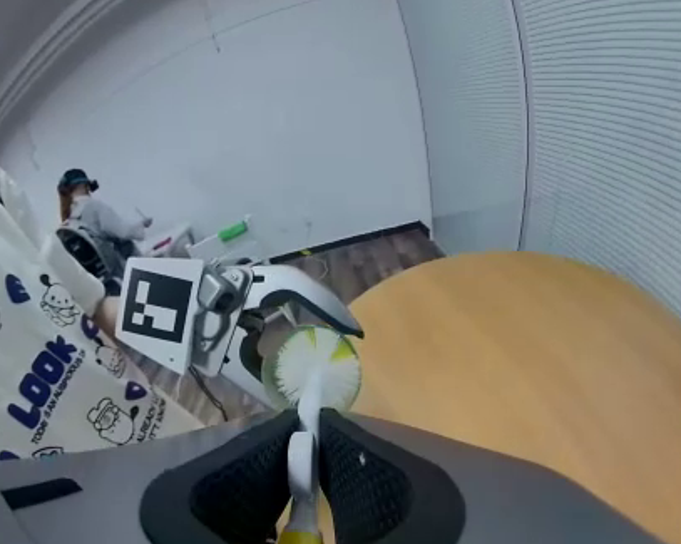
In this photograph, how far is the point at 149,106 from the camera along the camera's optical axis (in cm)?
158.9

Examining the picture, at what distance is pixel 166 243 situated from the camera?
1726 mm

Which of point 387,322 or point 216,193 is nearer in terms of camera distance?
point 387,322

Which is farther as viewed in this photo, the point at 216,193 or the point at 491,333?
the point at 216,193

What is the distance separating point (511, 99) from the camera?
32.56 inches

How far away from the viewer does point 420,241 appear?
2298mm

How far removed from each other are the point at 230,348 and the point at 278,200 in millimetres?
2102

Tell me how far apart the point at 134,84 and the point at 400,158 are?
2327 millimetres

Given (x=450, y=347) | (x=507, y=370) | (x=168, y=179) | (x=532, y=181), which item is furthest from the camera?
(x=168, y=179)

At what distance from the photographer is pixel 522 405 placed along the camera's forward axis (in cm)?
36.5

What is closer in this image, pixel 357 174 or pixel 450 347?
pixel 450 347

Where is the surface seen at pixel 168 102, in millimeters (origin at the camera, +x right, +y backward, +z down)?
(-1370, -1600, -1433)

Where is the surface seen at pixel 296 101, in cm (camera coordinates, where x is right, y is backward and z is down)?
(-29.5, -169.9, -128.7)

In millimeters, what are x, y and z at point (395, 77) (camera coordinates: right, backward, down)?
(424, -1583, -1382)

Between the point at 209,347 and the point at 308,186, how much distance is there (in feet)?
6.730

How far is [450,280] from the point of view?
0.682 m

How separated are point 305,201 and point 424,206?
1.013 metres

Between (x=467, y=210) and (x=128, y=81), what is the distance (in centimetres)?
284.3

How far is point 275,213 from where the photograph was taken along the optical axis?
2.160 m

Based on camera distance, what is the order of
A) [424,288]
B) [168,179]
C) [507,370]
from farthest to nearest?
1. [168,179]
2. [424,288]
3. [507,370]

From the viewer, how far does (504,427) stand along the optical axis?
0.345 m

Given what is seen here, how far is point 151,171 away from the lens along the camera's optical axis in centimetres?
188.1

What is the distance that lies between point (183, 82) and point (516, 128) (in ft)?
7.385
